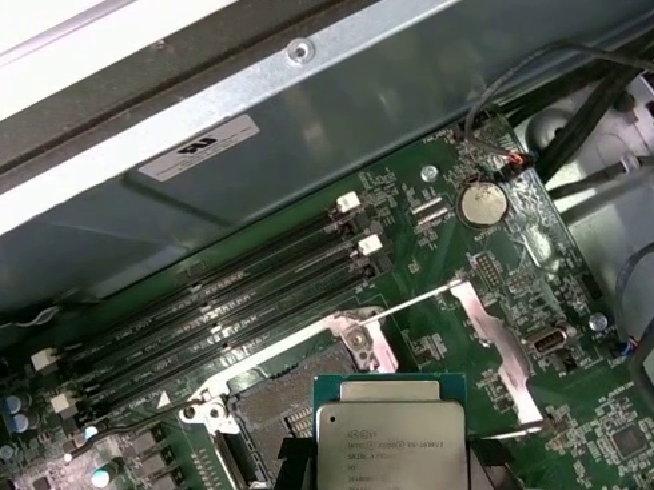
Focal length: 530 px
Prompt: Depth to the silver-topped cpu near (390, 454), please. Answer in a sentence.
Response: The camera is separated from the silver-topped cpu near (390, 454) by 5.9 inches.

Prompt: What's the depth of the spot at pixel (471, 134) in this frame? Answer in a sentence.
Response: The spot at pixel (471, 134) is at a depth of 9.1 inches.

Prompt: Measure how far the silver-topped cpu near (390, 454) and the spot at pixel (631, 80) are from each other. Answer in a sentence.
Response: The segment joining the silver-topped cpu near (390, 454) and the spot at pixel (631, 80) has a length of 8.1 inches.

